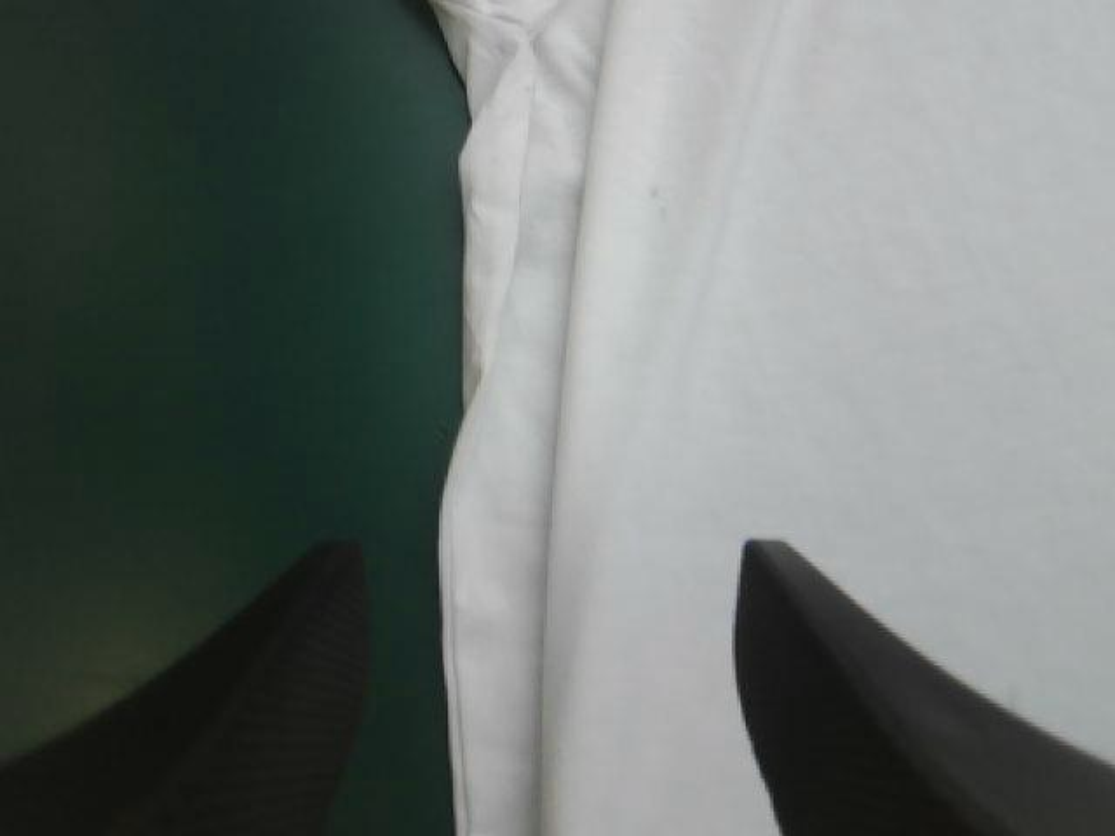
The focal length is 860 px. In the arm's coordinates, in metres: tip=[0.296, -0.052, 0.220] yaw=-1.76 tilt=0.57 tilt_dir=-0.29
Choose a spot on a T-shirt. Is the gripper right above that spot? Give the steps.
T-shirt: pixel (837, 347)
Where the gripper would land: (530, 576)
Gap right in the image ≈ 0.101 m
Gap up in the image ≈ 0.069 m
Image right, in the arm's axes = (cos(yaw), sin(yaw)) = (cos(-1.76), sin(-1.76)) = (-0.188, -0.982)
Image up, in the arm's axes = (-sin(yaw), cos(yaw)) = (0.982, -0.188)
Move = gap right · image right + gap up · image up = 0.101 · (-0.188, -0.982) + 0.069 · (0.982, -0.188) = (0.049, -0.112) m
New position = tip + move = (0.296, -0.052) + (0.049, -0.112) = (0.345, -0.164) m
Length of the move = √(0.049² + (-0.112)²) = 0.122 m
Lined up (within 0.02 m)? 0.122 ≥ 0.02, so no
